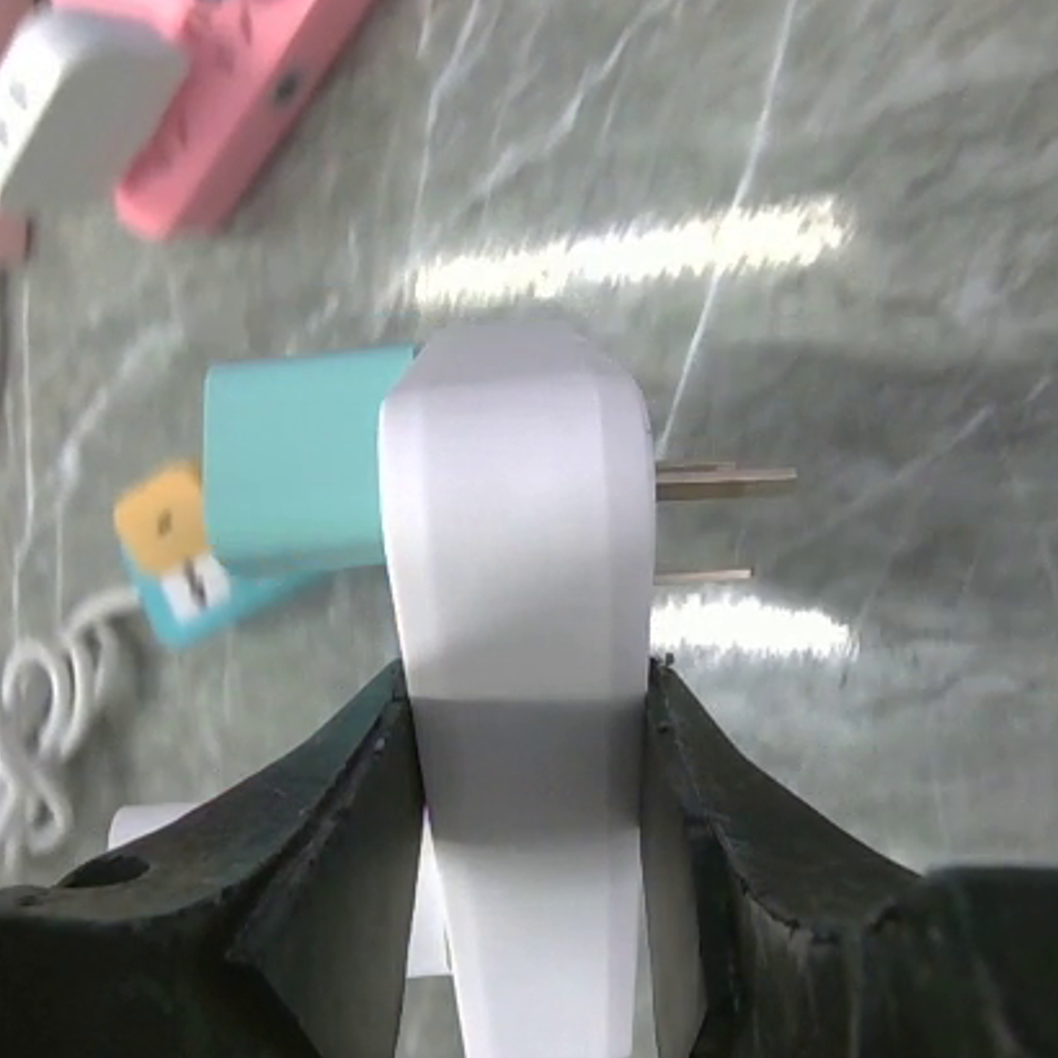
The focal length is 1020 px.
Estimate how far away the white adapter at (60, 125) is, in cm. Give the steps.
Physical span ≈ 6.6 cm
Opposite edges: (12, 213), (120, 19)
Span in the image = √((120 - 12)² + (213 - 19)²) = 222 px
Depth = focal length × physical span / span in the image = 1020 × 6.6 / 222 = 30.3 cm
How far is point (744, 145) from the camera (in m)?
0.280
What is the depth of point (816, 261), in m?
0.278
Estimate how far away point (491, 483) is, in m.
0.115
